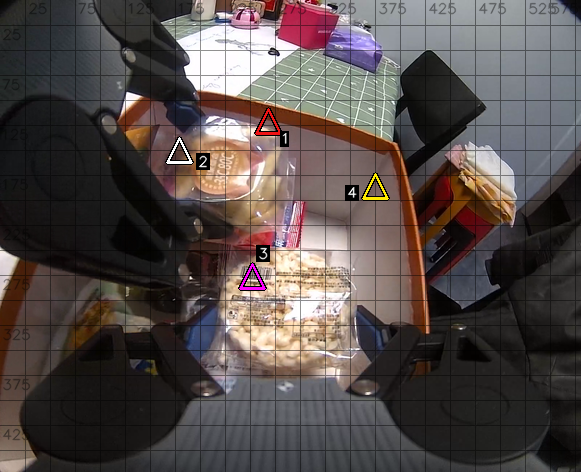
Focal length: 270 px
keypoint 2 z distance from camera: 13.8 cm.
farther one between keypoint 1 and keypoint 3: Keypoint 1.
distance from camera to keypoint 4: 22.4 cm.
